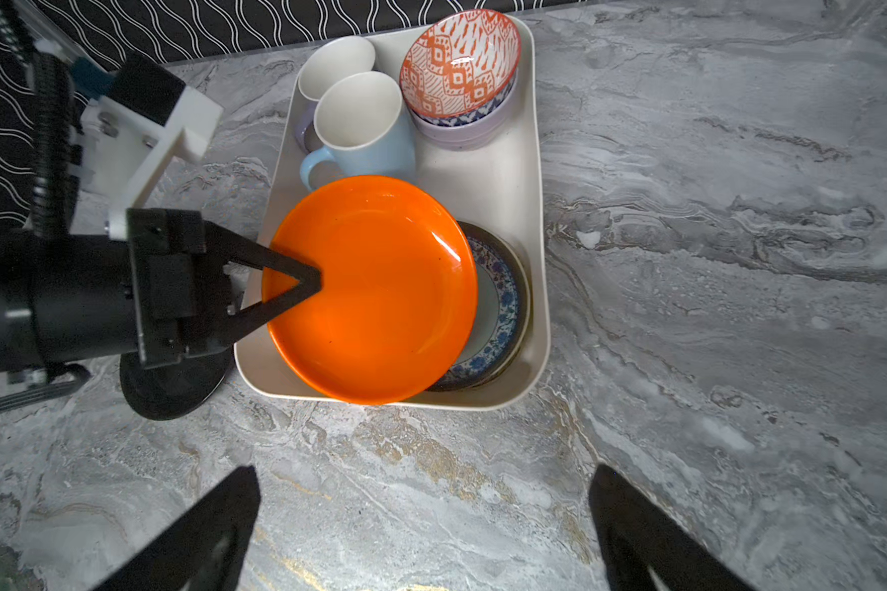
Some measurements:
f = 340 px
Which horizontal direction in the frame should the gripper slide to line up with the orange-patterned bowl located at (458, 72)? Right
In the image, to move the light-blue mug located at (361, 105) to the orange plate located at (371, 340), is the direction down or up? Down
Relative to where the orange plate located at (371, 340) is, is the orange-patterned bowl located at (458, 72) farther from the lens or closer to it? Farther
